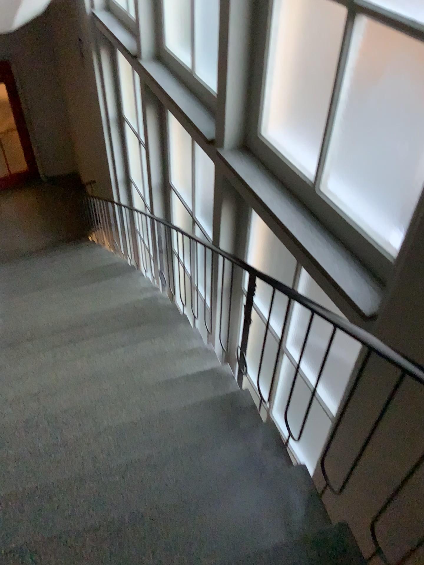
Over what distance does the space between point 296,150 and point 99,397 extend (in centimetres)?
189

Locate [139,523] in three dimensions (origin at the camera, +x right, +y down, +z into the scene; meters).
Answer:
(-0.29, 0.98, 1.85)

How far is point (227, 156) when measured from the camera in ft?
9.66

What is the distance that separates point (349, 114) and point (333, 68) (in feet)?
0.71

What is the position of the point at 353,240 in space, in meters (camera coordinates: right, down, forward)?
(0.68, -0.17, 2.23)

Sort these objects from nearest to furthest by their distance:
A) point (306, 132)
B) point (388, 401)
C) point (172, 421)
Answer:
point (388, 401) → point (306, 132) → point (172, 421)

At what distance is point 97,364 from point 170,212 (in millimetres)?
1820

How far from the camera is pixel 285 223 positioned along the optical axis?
246 cm

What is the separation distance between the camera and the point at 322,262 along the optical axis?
2225 millimetres

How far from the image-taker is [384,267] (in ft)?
6.65

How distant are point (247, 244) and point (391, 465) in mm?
1715

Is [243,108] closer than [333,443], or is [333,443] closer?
[333,443]

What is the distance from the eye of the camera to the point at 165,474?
2160 millimetres

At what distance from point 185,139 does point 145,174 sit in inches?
22.0

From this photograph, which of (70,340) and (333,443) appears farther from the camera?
(70,340)

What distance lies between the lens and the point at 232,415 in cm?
259

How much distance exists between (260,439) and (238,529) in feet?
1.94

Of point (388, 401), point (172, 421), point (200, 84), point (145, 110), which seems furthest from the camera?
point (145, 110)

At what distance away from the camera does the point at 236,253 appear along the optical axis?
338cm

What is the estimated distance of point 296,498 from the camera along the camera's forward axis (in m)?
1.92

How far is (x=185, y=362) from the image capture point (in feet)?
10.7

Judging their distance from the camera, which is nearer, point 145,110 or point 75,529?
point 75,529

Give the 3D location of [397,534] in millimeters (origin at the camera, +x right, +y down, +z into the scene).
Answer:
(807, 1116, 2027)
